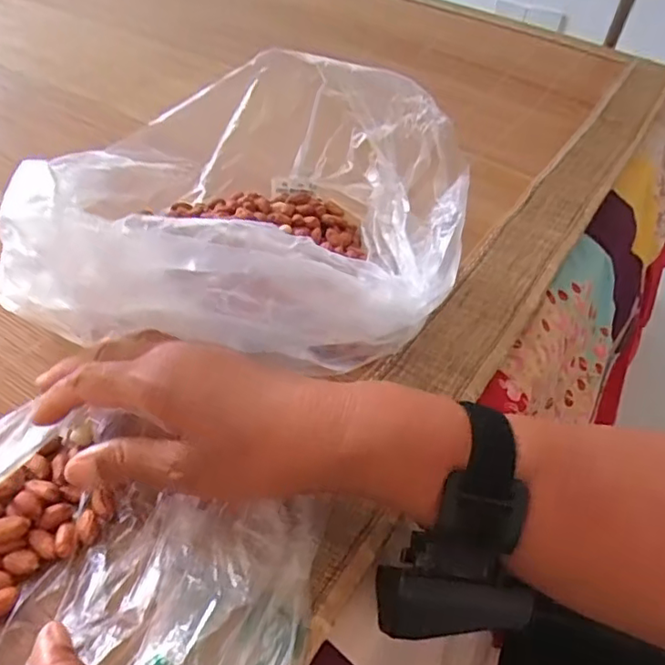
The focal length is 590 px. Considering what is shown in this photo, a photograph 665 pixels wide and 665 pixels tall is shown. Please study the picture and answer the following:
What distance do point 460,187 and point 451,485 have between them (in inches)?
8.23

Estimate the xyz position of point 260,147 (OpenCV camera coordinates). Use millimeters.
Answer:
(-56, -142, 453)

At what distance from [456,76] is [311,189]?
0.965 feet

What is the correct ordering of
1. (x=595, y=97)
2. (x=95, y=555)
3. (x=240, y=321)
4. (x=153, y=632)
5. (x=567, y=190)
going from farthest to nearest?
(x=595, y=97) > (x=567, y=190) > (x=240, y=321) > (x=95, y=555) > (x=153, y=632)

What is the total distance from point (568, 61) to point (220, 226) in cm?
50.2

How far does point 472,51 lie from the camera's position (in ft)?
2.163

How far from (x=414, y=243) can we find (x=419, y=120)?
3.19 inches

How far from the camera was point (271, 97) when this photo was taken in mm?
432

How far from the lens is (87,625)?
0.246 metres

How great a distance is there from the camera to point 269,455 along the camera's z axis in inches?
9.89

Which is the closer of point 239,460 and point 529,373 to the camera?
point 239,460

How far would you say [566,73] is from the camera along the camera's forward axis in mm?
632

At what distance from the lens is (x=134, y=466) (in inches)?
10.20

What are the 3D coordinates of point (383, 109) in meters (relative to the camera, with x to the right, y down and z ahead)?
(0.036, -0.155, 0.413)

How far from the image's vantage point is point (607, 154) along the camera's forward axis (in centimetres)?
57.7

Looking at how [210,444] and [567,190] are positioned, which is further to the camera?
[567,190]

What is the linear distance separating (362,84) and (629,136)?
0.344m

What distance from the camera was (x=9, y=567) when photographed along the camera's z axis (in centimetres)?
26.1

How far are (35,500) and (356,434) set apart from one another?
15.8 centimetres

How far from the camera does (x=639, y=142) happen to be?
610mm

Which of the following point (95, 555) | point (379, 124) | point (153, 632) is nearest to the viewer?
point (153, 632)

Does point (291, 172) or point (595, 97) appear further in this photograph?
point (595, 97)

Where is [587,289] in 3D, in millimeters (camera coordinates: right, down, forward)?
(214, -36, 501)
